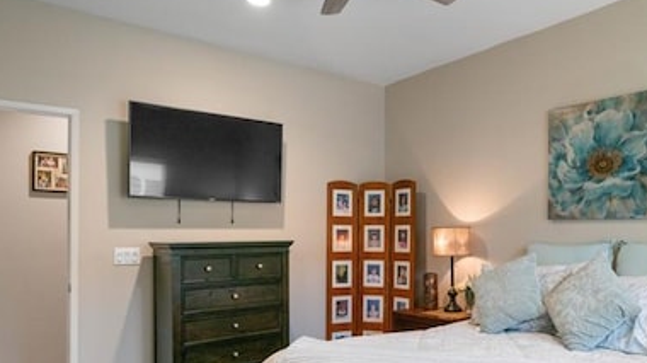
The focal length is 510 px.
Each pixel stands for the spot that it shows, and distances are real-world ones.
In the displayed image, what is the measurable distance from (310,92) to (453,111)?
4.15 feet

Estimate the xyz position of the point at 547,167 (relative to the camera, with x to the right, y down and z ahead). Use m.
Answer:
(1.57, -0.10, 3.41)

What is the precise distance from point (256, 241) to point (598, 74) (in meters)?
2.75

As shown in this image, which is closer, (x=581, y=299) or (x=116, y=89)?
(x=581, y=299)

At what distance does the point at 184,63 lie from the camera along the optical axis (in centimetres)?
404

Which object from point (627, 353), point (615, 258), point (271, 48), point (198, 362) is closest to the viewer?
point (627, 353)

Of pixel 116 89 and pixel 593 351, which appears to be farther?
pixel 116 89

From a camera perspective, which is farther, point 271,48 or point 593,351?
point 271,48

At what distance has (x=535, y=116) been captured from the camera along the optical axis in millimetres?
3530

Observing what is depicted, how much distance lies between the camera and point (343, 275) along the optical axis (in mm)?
4463

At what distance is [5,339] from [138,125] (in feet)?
7.50

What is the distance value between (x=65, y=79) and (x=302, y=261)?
2.13 metres

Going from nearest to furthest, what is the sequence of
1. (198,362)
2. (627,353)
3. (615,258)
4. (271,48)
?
(627,353) → (615,258) → (198,362) → (271,48)

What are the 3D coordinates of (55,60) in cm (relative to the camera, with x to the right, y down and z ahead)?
(-167, -75, 363)

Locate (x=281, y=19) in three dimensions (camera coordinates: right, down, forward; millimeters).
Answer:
(-255, -1081, 3640)

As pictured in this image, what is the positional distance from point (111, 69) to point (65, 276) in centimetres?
208

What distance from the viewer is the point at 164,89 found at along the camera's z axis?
394 cm

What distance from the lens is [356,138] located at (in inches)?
191

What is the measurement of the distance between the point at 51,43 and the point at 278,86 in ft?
5.16

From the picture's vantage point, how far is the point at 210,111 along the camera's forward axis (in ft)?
13.4

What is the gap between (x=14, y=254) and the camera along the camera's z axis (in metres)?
4.63

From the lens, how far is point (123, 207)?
148 inches

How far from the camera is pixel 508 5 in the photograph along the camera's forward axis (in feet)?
10.5
